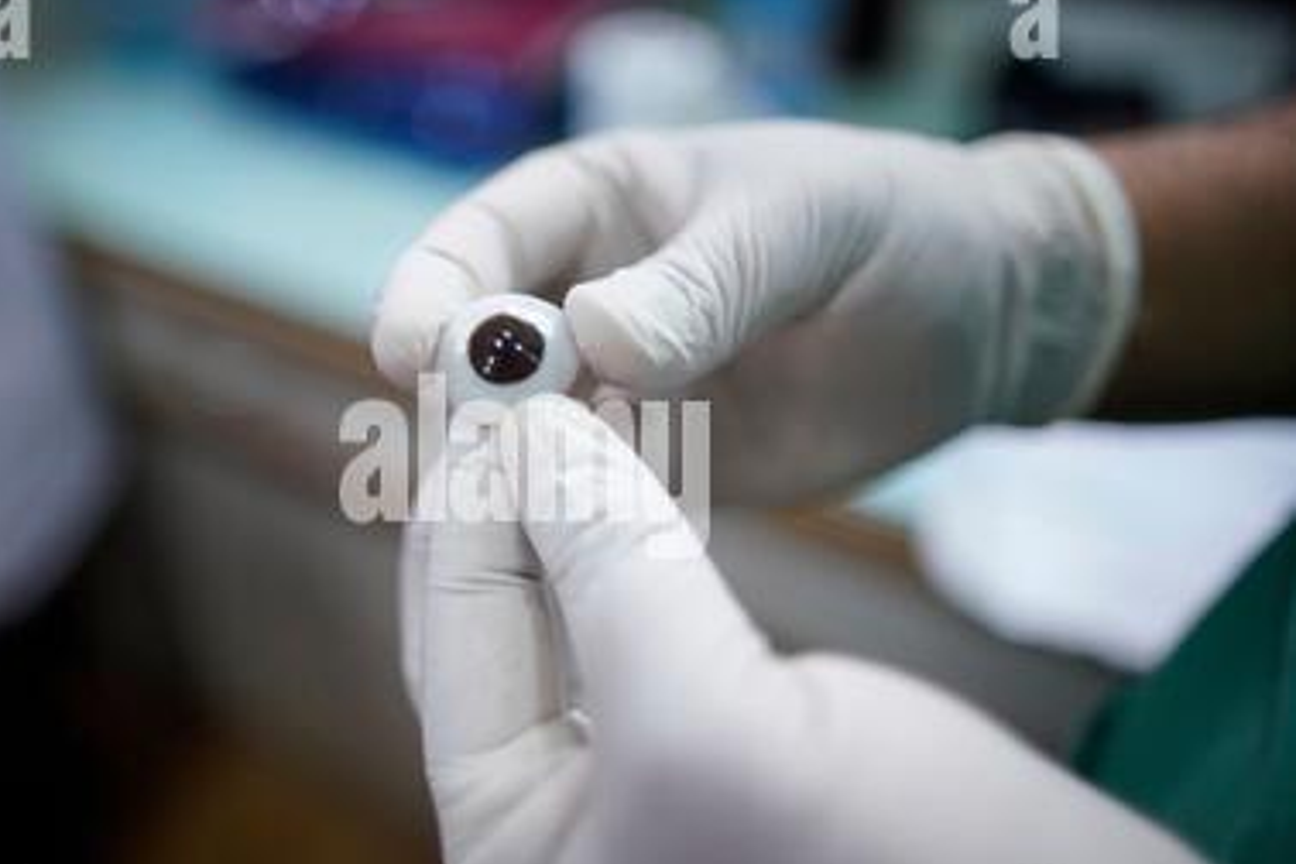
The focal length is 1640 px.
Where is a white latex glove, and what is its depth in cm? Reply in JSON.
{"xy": [807, 282], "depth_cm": 30.7}
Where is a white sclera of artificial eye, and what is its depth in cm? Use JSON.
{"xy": [526, 385], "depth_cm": 26.7}
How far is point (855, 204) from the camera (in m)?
0.307
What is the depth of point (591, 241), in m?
0.321
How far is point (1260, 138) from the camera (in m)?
0.351
